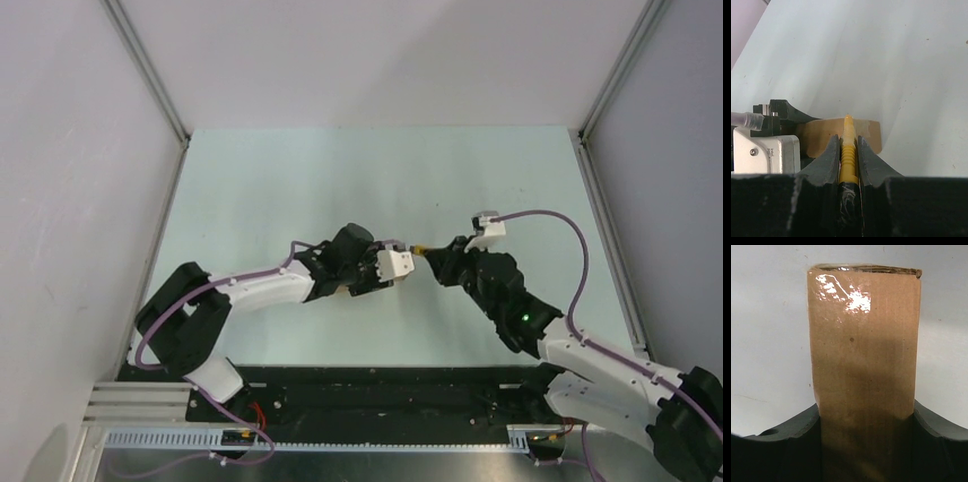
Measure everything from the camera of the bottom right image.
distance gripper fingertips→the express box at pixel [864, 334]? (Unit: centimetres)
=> ~6.7cm
